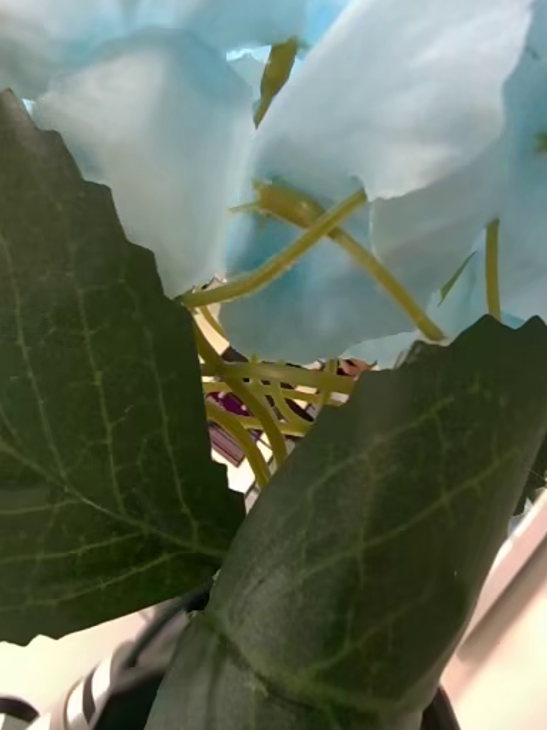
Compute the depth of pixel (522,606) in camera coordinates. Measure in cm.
Looking through the camera, pixel (522,606) is about 52.0 cm away.

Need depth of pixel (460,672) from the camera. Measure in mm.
The z-distance from the camera to pixel (460,672) is 536 mm.

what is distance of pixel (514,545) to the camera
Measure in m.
The camera is separated from pixel (514,545) by 0.524 m.

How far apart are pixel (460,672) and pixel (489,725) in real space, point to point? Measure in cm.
As the crow flies, pixel (460,672) to pixel (489,725) is 7.1 cm.

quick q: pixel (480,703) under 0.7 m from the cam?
Yes

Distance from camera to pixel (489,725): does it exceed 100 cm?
No

